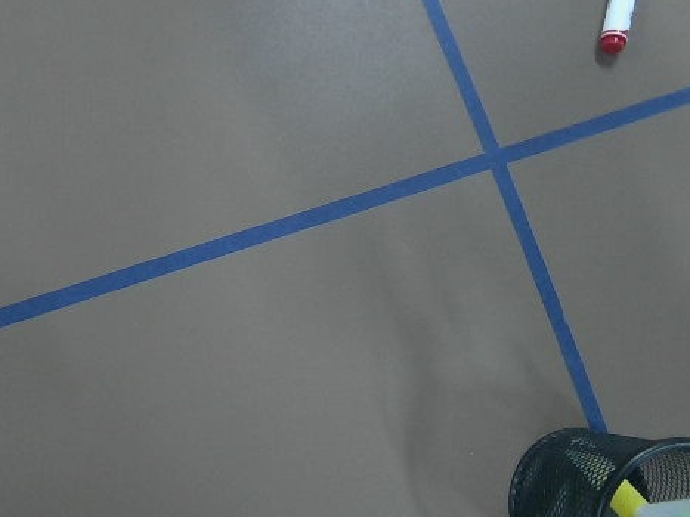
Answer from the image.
Question: Measure the straight-line distance from the point at (460, 248) to the point at (347, 34).
Options: 143 mm | 290 mm
Answer: 143 mm

Question: distance camera the point at (164, 146)
Options: 381 mm | 113 mm | 208 mm
Answer: 381 mm

Question: Which is further off, the point at (55, 471) or the point at (460, 248)?
Options: the point at (55, 471) | the point at (460, 248)
Answer: the point at (460, 248)

